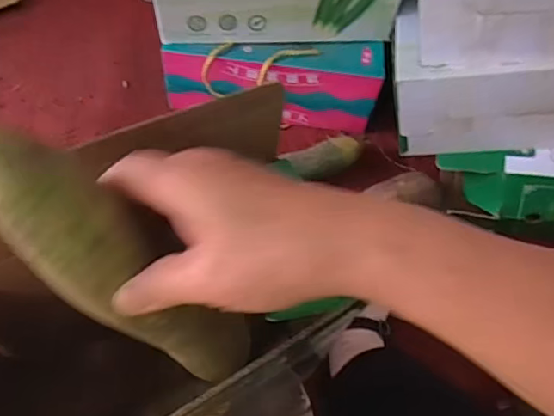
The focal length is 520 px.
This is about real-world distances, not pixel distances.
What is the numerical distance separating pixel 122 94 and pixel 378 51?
437 mm

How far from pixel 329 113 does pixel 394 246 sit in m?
0.70

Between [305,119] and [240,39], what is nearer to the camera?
[240,39]

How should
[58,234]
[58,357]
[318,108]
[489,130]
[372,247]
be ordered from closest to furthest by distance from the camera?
[372,247] → [58,234] → [58,357] → [489,130] → [318,108]

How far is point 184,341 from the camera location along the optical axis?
29.1 centimetres

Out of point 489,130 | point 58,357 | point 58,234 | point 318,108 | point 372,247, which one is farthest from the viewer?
point 318,108

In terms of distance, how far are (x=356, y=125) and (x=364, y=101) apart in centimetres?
6.1

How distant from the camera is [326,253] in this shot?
19.2 centimetres

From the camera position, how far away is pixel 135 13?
0.93 meters

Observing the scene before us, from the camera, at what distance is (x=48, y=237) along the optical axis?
217 mm

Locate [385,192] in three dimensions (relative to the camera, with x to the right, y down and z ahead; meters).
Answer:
(0.159, -0.022, 0.758)

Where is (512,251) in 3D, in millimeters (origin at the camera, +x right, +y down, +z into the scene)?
(88, 16, 195)

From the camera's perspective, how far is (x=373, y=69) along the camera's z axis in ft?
2.55

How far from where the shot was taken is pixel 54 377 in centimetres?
48.4

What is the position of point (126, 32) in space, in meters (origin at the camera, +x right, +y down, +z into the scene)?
(-0.270, -0.314, 0.926)

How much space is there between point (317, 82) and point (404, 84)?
14.7 cm

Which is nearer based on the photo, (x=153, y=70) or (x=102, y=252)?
(x=102, y=252)

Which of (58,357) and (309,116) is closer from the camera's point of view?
(58,357)

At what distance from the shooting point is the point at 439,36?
65.0 centimetres

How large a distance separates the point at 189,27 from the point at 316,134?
0.904 ft

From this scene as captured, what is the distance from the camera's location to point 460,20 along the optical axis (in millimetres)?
625

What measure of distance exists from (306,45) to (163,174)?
616 millimetres

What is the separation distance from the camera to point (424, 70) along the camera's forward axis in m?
0.70
